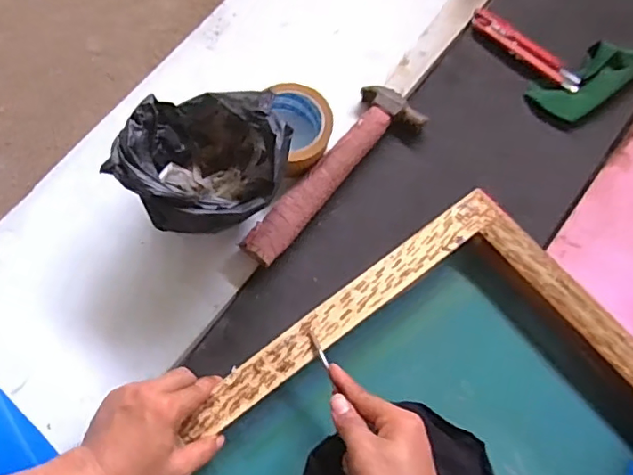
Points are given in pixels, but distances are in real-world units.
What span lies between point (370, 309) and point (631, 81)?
1.371 ft

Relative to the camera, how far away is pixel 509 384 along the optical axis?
0.60 meters

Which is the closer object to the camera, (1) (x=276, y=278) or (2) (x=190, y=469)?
(2) (x=190, y=469)

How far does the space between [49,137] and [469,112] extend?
525 mm

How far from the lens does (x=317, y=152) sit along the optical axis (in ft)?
2.02

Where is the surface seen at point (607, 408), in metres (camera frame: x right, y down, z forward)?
(0.264, 0.161, 0.587)

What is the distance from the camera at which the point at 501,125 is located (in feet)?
2.29

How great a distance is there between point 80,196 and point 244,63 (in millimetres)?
270

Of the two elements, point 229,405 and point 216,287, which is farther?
point 216,287

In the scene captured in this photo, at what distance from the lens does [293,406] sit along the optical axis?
0.56 meters

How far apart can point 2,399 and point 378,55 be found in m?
0.59

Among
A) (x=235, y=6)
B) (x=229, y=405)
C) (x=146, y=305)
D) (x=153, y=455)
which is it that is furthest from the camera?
(x=235, y=6)

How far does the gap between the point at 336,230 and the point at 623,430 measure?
31.7cm

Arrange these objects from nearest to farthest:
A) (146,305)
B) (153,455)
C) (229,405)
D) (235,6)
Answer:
(153,455)
(229,405)
(146,305)
(235,6)

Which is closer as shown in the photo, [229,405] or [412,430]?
[412,430]

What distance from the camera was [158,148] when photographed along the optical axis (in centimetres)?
53.2

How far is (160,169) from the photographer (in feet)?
1.73

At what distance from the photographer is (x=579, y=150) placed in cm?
68.6

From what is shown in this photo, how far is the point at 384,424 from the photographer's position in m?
0.48

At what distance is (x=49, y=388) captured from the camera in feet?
1.77

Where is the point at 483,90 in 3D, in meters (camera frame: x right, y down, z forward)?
(0.192, -0.178, 0.704)

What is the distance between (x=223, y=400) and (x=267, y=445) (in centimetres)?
7.0

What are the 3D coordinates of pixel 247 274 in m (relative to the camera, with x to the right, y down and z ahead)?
(-0.080, 0.041, 0.599)
